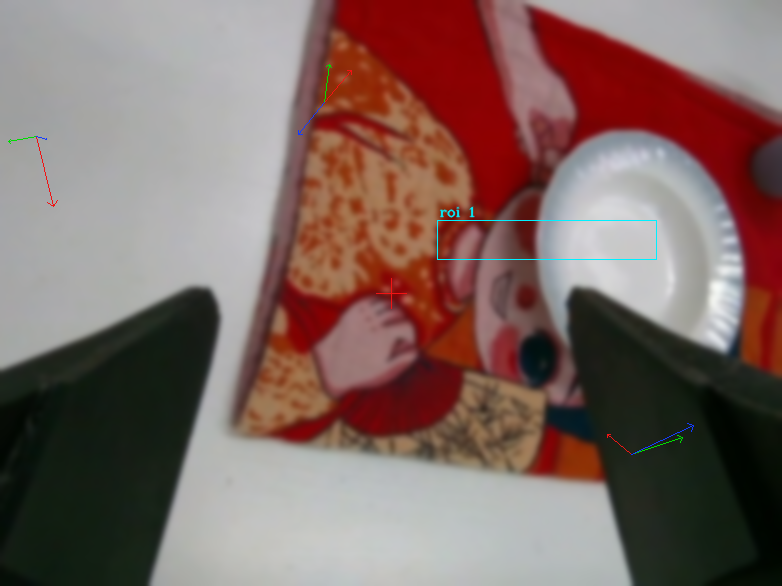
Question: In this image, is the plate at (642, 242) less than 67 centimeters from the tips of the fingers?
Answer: Yes.

